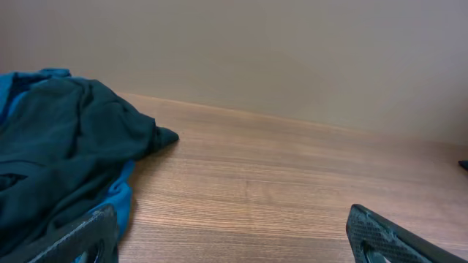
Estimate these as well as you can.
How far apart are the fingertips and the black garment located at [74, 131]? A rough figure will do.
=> About 27 cm straight-line.
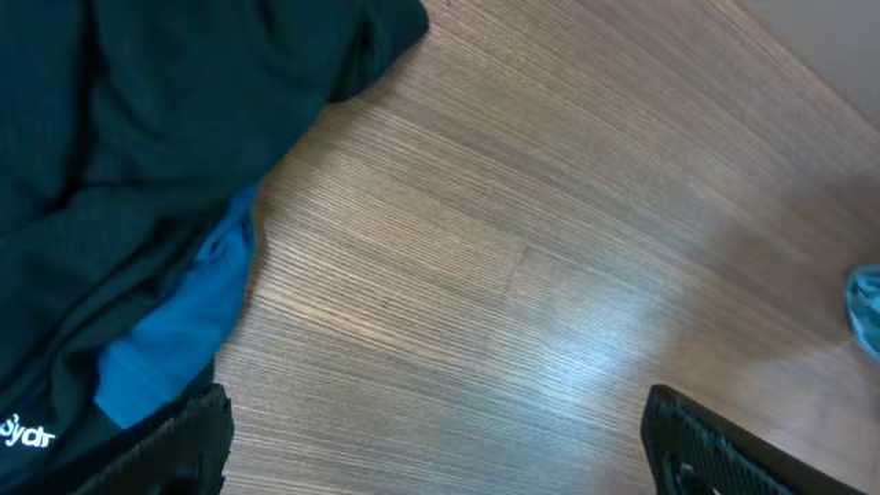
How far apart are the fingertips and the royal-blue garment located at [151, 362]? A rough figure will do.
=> About 17 cm straight-line.
